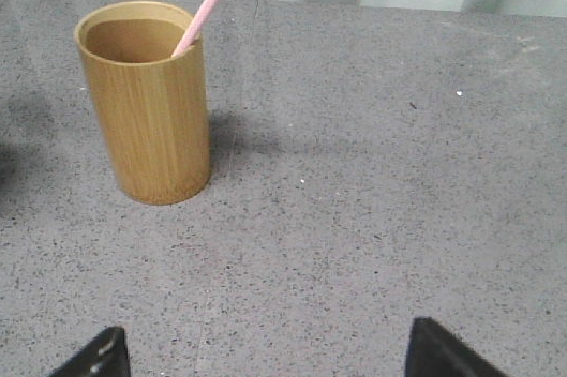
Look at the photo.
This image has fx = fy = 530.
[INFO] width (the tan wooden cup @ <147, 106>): 7.6 centimeters
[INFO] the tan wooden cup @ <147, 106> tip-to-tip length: 14.6 centimeters
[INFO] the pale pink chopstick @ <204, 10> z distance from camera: 31.3 centimeters
